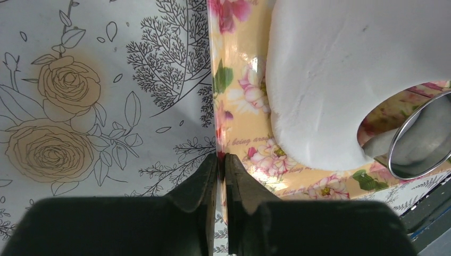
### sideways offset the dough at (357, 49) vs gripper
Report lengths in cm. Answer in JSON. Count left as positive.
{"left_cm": -7.7}

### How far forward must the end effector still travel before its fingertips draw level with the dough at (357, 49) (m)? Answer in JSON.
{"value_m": 0.037}

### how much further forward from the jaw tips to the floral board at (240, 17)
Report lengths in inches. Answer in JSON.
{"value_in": 1.4}

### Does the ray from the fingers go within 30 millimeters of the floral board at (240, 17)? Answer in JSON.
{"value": false}

